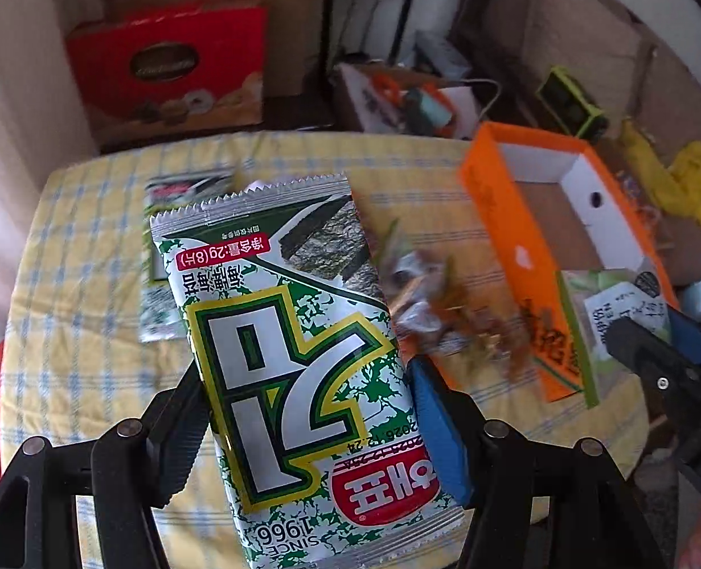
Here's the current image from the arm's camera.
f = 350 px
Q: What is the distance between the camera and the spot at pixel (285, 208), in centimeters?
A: 12.1cm
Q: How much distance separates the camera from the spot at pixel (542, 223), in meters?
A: 0.347m
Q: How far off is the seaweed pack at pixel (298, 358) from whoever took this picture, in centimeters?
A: 10.8cm
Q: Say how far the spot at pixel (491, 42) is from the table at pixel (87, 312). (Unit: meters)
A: 1.029m
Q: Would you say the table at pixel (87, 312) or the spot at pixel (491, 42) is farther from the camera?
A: the spot at pixel (491, 42)
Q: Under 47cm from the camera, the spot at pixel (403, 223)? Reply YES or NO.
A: YES
